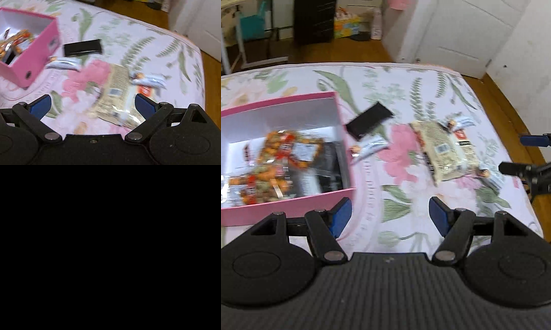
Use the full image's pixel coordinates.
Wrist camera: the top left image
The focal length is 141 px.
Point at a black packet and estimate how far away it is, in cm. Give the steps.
Position in the image: (82, 47)
Edges: (64, 50), (101, 46)
Size in pixels = √((101 − 64)² + (50 − 46)²) = 37 px
Real size ≈ 12.1 cm
Distance from the camera = focal length × real size / size in pixels = 141 × 12.1 / 37 = 46.1 cm
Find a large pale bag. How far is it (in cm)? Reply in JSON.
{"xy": [114, 93], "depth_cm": 33.5}
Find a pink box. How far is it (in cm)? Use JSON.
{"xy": [35, 63], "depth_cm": 36.1}
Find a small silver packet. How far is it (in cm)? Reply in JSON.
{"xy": [63, 63], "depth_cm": 39.5}
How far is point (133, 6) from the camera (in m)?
1.526
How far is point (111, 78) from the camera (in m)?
0.367
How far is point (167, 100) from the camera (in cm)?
36.3
